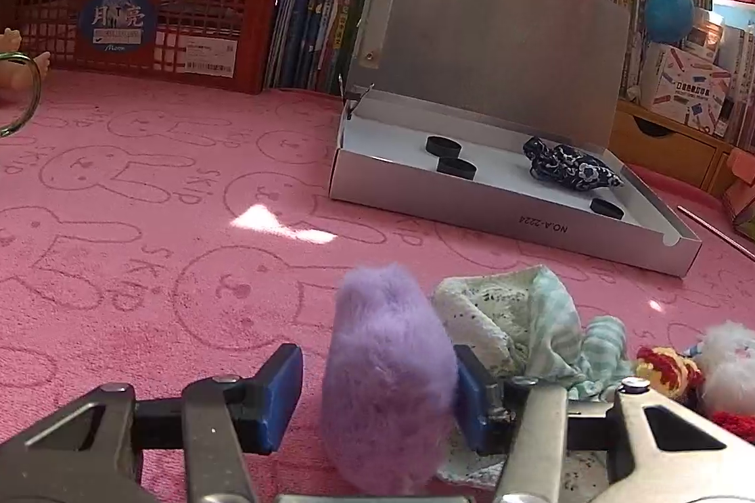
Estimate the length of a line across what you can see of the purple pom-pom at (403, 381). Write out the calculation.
Physical size ≈ 3.5 cm
Edge pixels: (323, 374), (456, 386)
Apparent size = √((456 − 323)² + (386 − 374)²) = 134 px
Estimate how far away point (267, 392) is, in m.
0.105
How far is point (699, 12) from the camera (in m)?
0.544
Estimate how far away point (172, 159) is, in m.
0.345
